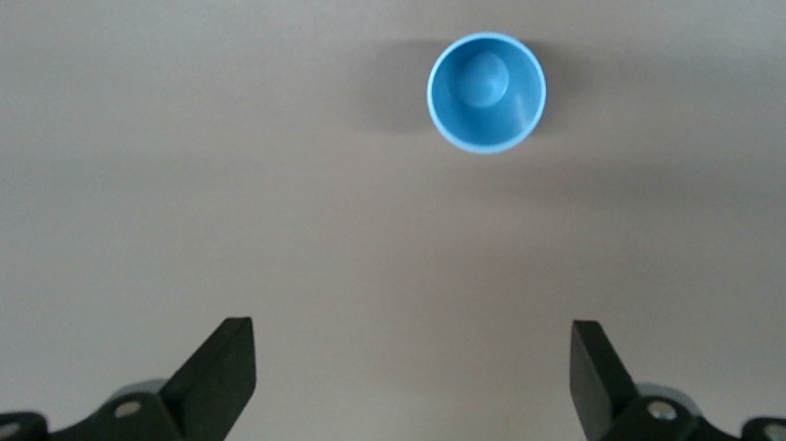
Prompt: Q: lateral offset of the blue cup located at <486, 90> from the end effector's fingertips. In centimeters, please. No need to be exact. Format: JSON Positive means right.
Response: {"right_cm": 4}

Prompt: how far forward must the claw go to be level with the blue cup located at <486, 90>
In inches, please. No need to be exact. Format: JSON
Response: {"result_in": 11}

